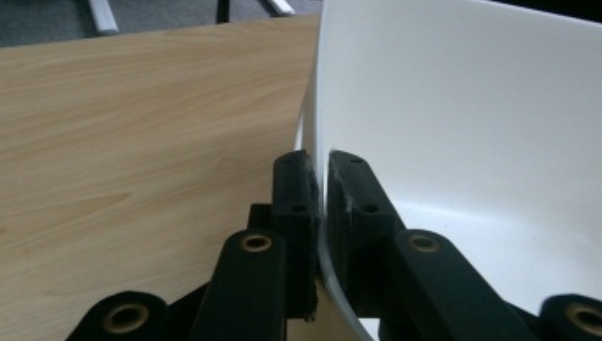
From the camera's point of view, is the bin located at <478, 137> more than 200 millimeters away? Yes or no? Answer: yes
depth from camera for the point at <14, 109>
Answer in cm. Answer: 28.0 centimeters
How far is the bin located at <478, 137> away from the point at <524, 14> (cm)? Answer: 7.2 centimeters
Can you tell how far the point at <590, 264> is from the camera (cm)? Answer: 25.1 centimeters
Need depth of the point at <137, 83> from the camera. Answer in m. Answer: 0.325 meters
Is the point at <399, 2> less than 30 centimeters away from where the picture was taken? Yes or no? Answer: yes
